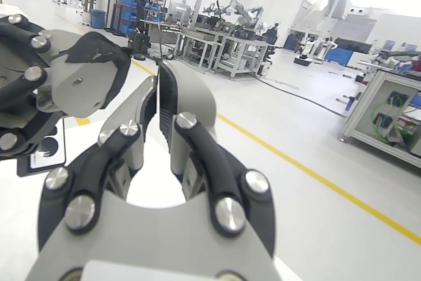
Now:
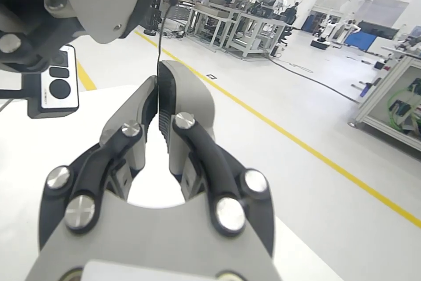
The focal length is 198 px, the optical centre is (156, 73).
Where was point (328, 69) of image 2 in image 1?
[313, 85]
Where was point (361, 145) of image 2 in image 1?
[352, 160]
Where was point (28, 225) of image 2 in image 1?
out of view
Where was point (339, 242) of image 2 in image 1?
[341, 267]
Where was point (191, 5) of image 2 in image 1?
[178, 30]
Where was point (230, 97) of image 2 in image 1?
[221, 118]
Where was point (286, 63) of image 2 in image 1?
[273, 81]
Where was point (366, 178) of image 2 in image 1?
[361, 195]
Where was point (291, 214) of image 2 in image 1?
[291, 241]
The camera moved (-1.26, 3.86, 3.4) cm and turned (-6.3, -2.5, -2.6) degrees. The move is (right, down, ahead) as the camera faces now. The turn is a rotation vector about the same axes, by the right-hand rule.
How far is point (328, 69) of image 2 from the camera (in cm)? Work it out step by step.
In image 1: (313, 85)
Lens distortion: small
Without the rotation = (313, 85) rotated by (6.3, 2.5, 2.6) degrees = (327, 71)
Disparity in y = 71 - 69 = 2 px, too small to triangulate
Estimated depth ≈ 465.2 cm
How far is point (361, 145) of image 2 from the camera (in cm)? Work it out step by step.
In image 1: (352, 160)
Lens distortion: small
Without the rotation = (352, 160) rotated by (6.3, 2.5, 2.6) degrees = (357, 147)
Disparity in x = 357 - 361 = -4 px, too small to triangulate
Estimated depth ≈ 208.3 cm
